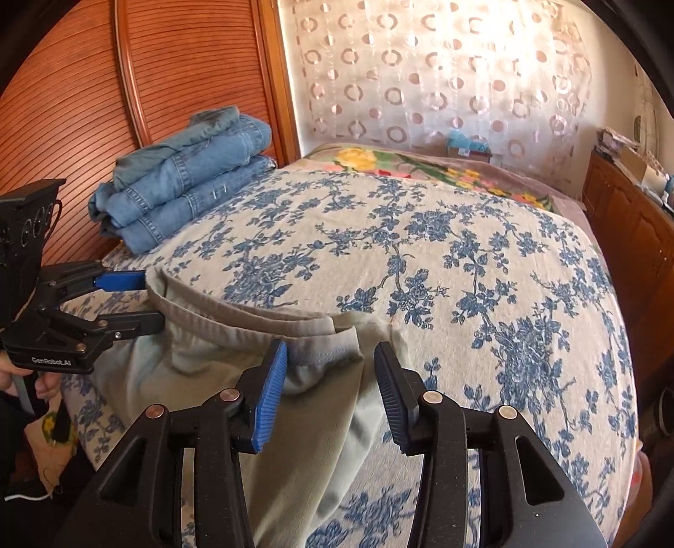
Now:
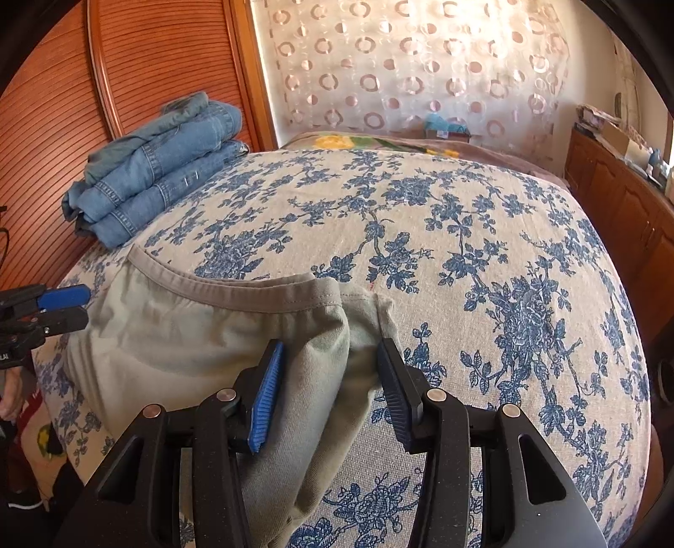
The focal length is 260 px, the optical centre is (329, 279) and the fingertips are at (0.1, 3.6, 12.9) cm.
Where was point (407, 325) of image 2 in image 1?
[420, 358]
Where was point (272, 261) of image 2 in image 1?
[300, 288]
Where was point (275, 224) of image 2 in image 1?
[303, 250]
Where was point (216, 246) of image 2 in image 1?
[246, 266]
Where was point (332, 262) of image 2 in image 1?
[357, 294]
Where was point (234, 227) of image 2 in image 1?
[262, 249]
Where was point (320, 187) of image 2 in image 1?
[346, 215]
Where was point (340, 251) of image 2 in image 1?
[364, 283]
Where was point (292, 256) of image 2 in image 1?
[320, 285]
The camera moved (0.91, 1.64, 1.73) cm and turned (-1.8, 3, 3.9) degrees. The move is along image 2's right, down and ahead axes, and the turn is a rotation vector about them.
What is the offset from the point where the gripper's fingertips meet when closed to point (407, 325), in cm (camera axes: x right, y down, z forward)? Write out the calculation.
In image 1: (420, 358)
Lens distortion: too large to triangulate
Depth ≈ 14.0 cm
Right of the camera ≈ 4.4 cm
Down from the camera ≈ 2.6 cm
Offset = (right, down, depth) - fingertips = (4.4, 2.6, 14.0) - (0.1, 3.6, 12.9) = (4.3, -1.0, 1.1) cm
Would the fingertips close on that exact spot? maybe
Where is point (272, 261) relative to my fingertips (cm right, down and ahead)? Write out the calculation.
In image 1: (300, 288)
Lens distortion: small
Corrected for the turn = (300, 288) rotated by (1.8, -3, -3.9) degrees = (287, 282)
Parallax in y = 282 - 261 = 21 px
Pixels from centre = 282 - 279 = 3 px
Depth = (focal length · move down - pixels from centre · move ahead) / parallax = (260 · 1.64 - 3 · 1.73) / 21 = (426.4 - 5.19) / 21 = 421.21 / 21 = 20.1 cm
Right of the camera = (x - centre x) · depth / focal length = (272 - 329) · 20.1 / 260 = -4.4 cm
Down from the camera = (y - centre y) · depth / focal length = (261 - 279) · 20.1 / 260 = -1.4 cm
Offset = (right, down, depth) - fingertips = (-4.4, -1.4, 20.1) - (0.1, 3.6, 12.9) = (-4.5, -5.0, 7.2) cm
Would the fingertips close on that exact spot? no
